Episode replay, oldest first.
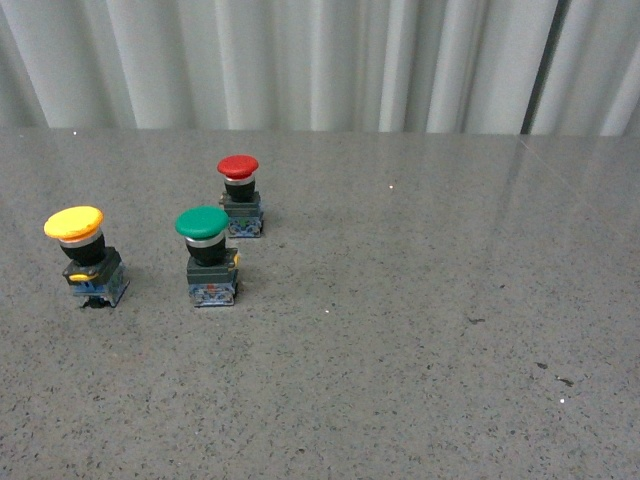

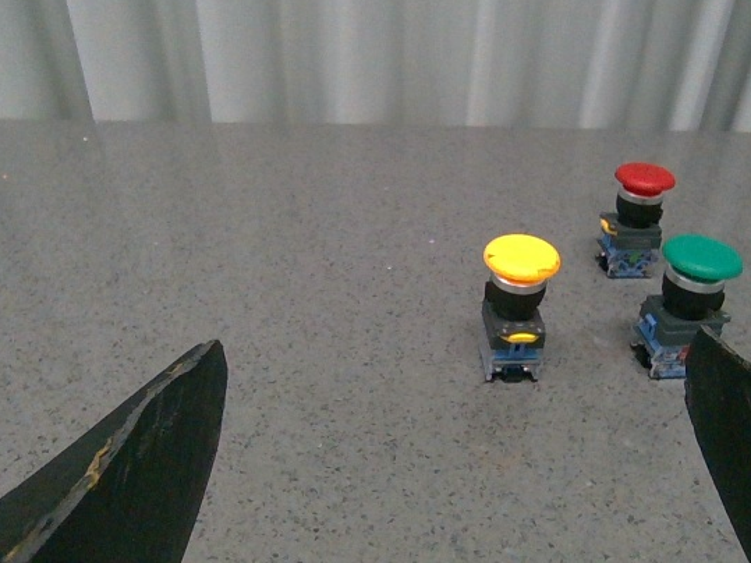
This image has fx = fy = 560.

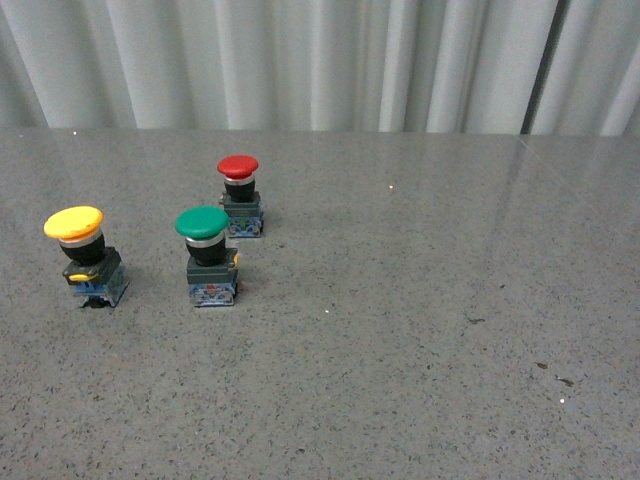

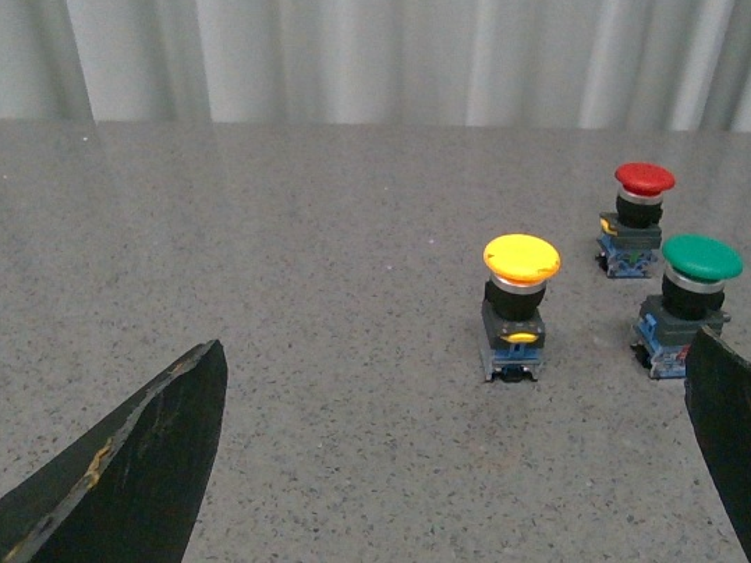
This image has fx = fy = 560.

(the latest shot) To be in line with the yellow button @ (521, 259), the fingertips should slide 0.05 m right.
